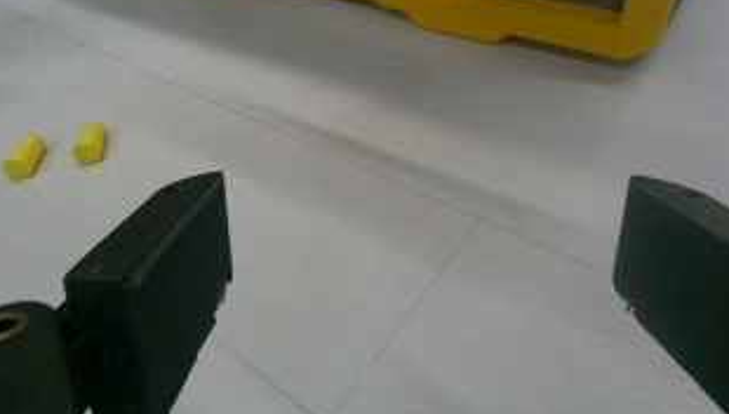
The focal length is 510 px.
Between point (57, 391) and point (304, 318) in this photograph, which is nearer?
point (57, 391)

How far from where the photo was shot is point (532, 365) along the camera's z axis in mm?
159

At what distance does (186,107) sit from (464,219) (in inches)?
6.54

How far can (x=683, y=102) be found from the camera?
0.225m

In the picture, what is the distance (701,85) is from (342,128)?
0.170 metres

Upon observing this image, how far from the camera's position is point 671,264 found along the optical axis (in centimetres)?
8.2

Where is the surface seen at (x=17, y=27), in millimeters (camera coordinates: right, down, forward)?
(-257, -133, 374)

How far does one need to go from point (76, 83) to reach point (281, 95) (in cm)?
13.7

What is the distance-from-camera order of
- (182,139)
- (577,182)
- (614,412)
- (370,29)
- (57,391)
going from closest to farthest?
1. (57,391)
2. (614,412)
3. (577,182)
4. (182,139)
5. (370,29)

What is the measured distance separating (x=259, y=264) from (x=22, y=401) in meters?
0.148

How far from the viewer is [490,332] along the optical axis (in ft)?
0.551

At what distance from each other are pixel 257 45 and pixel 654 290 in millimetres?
274

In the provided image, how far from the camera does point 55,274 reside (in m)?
0.211

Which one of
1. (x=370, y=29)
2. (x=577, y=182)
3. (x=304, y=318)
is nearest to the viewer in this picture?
(x=304, y=318)

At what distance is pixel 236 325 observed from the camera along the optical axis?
183 millimetres

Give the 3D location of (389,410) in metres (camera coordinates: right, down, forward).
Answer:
(0.008, 0.061, 0.157)

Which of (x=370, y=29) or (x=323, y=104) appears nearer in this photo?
(x=323, y=104)

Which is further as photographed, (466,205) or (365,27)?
(365,27)

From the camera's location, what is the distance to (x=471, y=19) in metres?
0.269

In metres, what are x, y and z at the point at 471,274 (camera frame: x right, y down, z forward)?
(0.038, 0.024, 0.183)

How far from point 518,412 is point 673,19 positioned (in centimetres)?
23.5

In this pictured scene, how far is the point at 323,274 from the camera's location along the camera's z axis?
19.3 cm

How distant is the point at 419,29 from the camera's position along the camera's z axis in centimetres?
29.6
